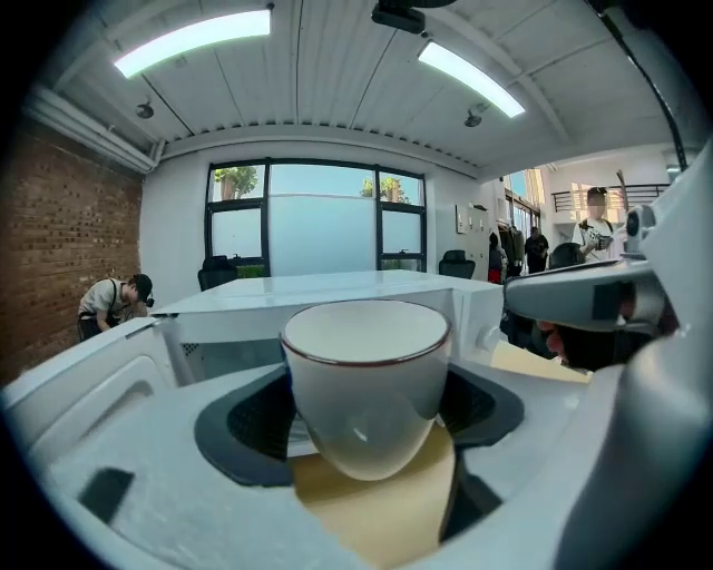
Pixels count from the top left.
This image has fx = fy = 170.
Input: Where along the depth axis is point 394,256, counting from the camera? (in m)
Output: 2.7 meters
Input: Find the cup and give the pixel. If it isn't there, say "can't see it".
Output: 364,384
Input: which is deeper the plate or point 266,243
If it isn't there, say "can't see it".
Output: can't see it
Input: At what distance from the camera does point 319,138 appear? (in m)
Output: 1.8 meters
